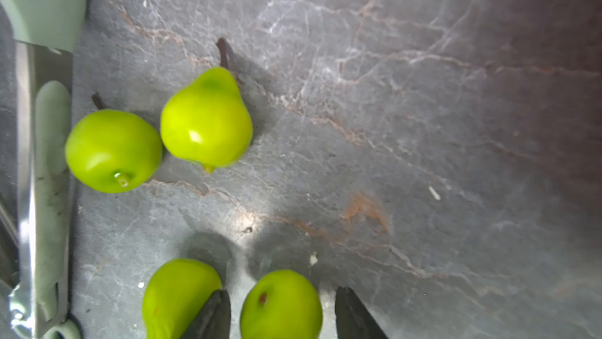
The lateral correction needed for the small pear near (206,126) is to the left.
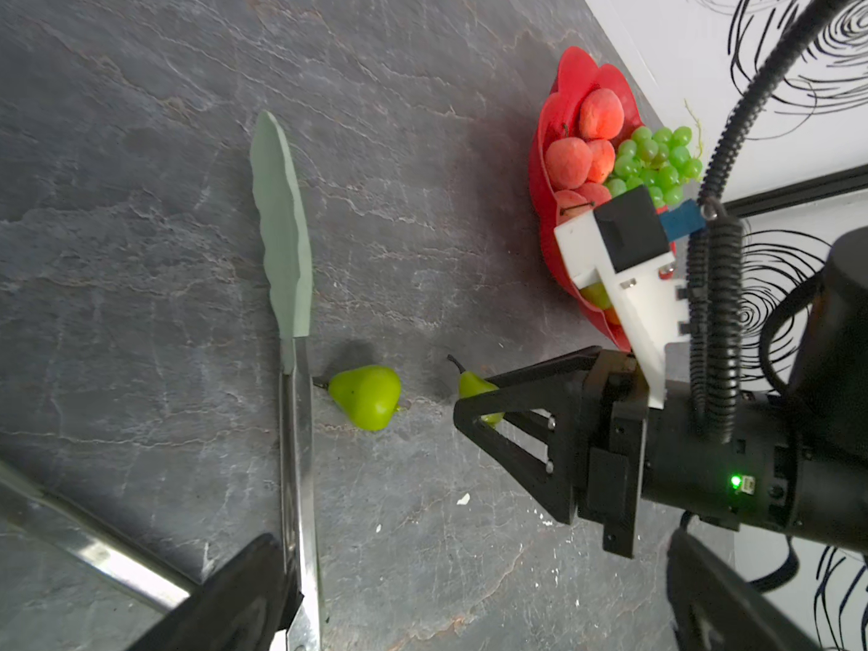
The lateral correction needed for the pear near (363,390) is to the left.
